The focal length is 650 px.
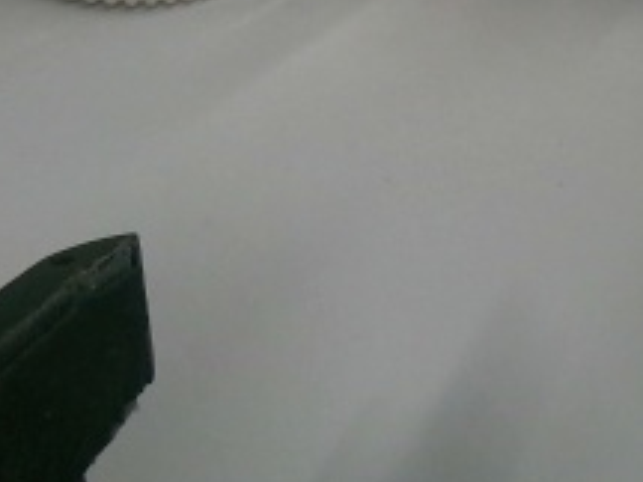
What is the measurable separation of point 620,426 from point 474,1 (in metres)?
0.207

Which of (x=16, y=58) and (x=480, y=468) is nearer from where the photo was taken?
(x=480, y=468)

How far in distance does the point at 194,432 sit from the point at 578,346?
0.106 m

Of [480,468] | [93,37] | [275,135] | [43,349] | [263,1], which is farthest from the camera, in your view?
[263,1]

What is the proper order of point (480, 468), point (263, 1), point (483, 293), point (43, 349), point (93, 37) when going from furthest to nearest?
1. point (263, 1)
2. point (93, 37)
3. point (483, 293)
4. point (480, 468)
5. point (43, 349)

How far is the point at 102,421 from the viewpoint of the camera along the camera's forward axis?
7.9 centimetres

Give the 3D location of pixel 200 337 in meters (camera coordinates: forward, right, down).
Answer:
(0.172, -0.030, 0.025)

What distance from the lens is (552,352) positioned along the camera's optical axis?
17.8 cm

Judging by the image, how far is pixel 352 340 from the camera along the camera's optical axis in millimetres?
175

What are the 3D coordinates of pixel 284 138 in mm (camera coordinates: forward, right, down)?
(222, -12, -35)

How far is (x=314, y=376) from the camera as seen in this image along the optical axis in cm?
16.8

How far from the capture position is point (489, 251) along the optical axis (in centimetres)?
19.8

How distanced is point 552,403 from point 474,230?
6.0 centimetres

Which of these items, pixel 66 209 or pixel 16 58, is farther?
pixel 16 58

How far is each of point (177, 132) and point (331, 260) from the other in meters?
0.070

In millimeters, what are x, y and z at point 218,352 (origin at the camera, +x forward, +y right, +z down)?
(170, -25, 28)

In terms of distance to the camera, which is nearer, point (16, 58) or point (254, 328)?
point (254, 328)

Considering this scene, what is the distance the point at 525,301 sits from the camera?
0.616 ft

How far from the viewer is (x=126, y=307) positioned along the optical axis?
83 millimetres

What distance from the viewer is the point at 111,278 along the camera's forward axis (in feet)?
0.264

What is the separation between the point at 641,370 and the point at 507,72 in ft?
0.448

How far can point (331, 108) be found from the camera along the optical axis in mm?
234

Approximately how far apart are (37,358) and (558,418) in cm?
13.7
